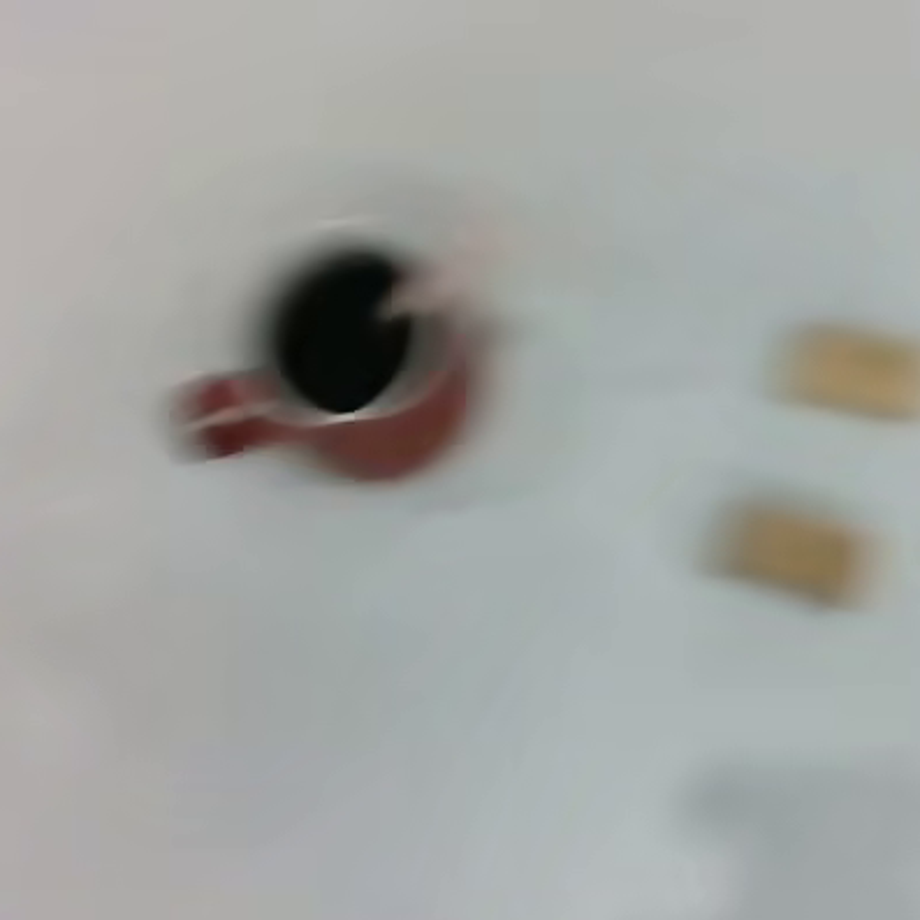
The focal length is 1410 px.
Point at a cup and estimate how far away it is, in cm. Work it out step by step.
Pixel: (351, 404)
Edge pixels: (262, 312), (428, 464)
Size in the image = sqrt((428 - 262)^2 + (464 - 312)^2) = 225 px
Actual size: about 9.2 cm
Distance from the camera = focal length * actual size / size in the image = 1410 * 9.2 / 225 = 57.7 cm
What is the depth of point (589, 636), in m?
0.584
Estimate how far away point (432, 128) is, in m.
0.629
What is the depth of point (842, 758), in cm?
56.9
